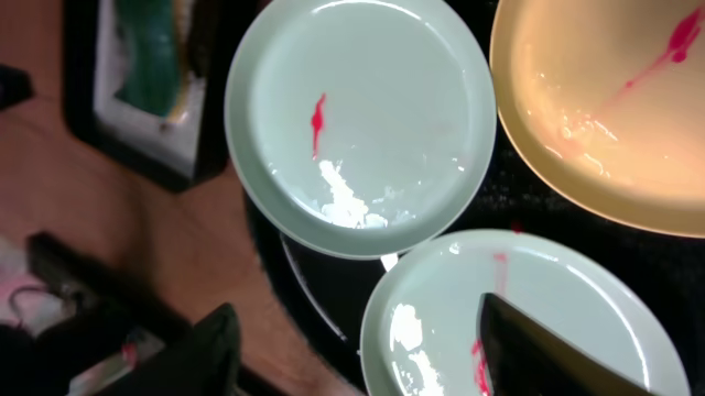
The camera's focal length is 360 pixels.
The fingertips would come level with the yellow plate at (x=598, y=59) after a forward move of 12.4 cm.
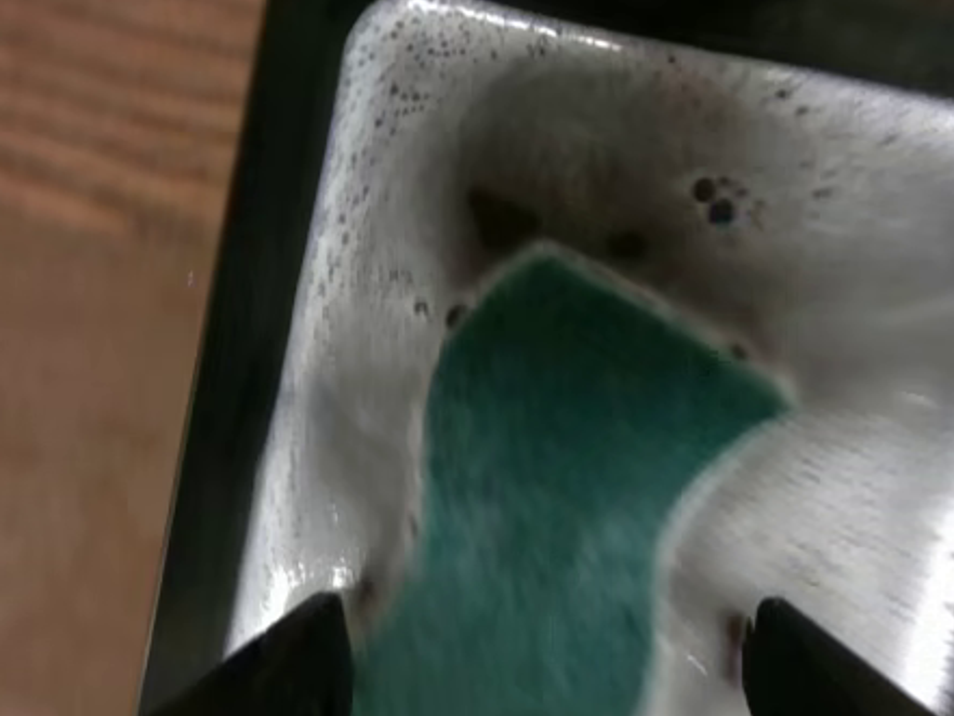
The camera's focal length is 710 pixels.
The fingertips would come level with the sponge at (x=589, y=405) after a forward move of 6.3 cm.
